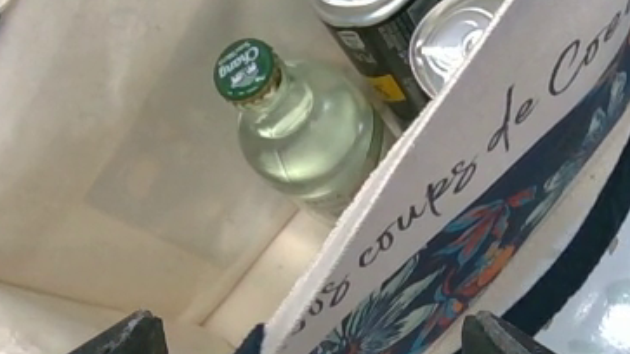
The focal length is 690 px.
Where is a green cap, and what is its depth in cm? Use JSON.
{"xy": [247, 73], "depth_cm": 27.2}
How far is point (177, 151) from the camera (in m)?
0.339
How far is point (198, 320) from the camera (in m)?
0.430
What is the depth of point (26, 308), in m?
0.256
